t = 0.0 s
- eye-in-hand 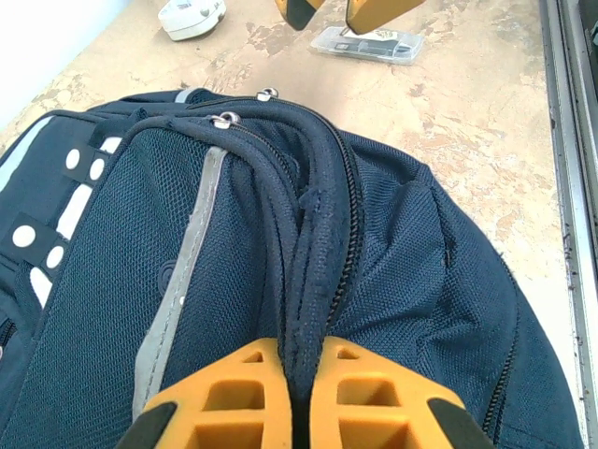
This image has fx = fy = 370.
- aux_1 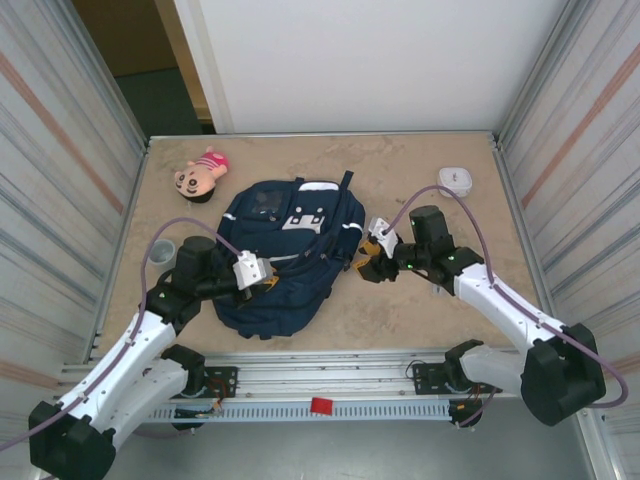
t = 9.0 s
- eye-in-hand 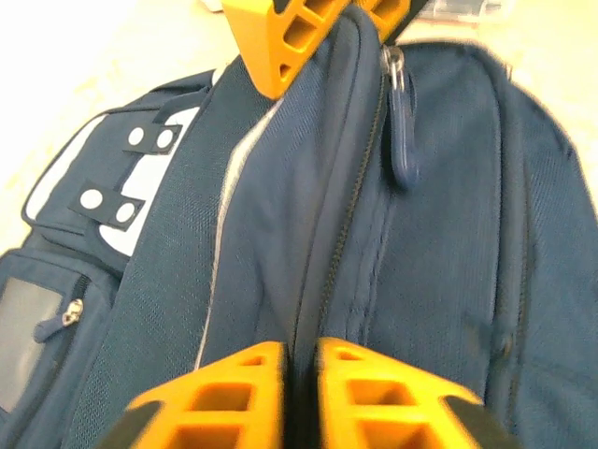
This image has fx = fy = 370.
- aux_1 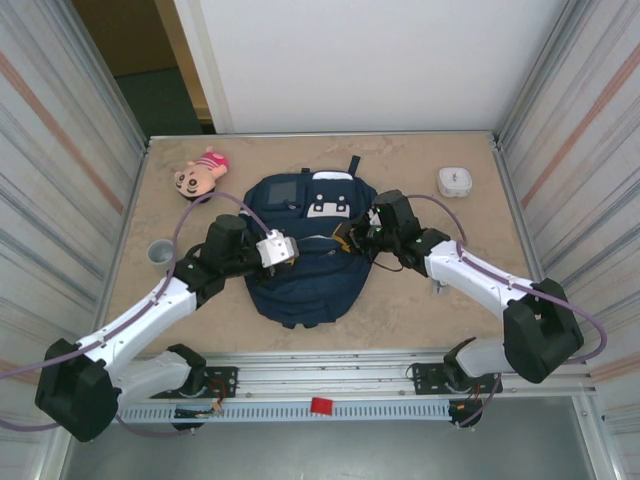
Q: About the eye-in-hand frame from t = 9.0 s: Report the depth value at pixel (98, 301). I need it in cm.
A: Roughly 22.4 centimetres from the viewpoint.
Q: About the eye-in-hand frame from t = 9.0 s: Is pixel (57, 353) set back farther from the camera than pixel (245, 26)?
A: Yes
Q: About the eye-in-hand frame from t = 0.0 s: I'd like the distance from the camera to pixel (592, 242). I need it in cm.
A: Close to 26.4 centimetres.
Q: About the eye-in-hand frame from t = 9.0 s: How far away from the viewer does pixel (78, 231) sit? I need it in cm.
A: 25.7 centimetres.
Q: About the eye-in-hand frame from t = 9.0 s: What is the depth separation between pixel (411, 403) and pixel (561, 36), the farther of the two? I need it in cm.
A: Pixel (561, 36) sits 25.0 centimetres further back.
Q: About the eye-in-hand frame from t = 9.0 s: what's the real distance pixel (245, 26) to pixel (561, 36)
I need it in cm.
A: Just about 32.5 centimetres.
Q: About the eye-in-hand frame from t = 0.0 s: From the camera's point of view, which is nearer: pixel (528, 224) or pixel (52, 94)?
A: Should be pixel (528, 224).
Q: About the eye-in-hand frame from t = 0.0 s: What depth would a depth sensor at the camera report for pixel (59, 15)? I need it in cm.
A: About 63.6 centimetres.
